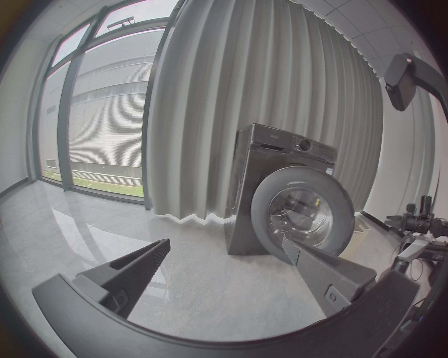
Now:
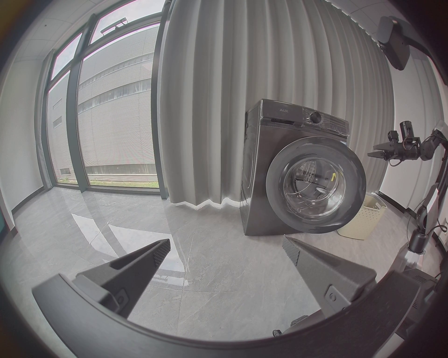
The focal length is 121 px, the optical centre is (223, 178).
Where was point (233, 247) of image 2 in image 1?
[215, 266]
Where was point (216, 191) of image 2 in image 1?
[201, 206]
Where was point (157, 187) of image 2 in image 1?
[141, 195]
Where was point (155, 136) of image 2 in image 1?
[144, 142]
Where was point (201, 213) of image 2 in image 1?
[185, 228]
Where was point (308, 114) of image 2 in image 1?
[298, 141]
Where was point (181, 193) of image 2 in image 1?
[165, 205]
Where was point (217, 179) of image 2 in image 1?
[203, 194]
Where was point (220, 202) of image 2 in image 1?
[204, 218]
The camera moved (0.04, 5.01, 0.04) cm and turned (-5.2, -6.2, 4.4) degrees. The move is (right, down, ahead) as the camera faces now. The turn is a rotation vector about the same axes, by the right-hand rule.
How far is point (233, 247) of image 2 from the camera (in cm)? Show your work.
Match in image 1: (215, 266)
Lens distortion: too large to triangulate
Estimated depth ≈ 71.4 cm
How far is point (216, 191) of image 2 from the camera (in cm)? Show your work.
Match in image 1: (201, 206)
Lens distortion: small
With the camera's turn undone = (201, 206) rotated by (5.2, 6.2, -4.4) degrees = (216, 195)
Shift in y = 195 − 191 = 4 px, too small to triangulate
Estimated depth ≈ 109.7 cm
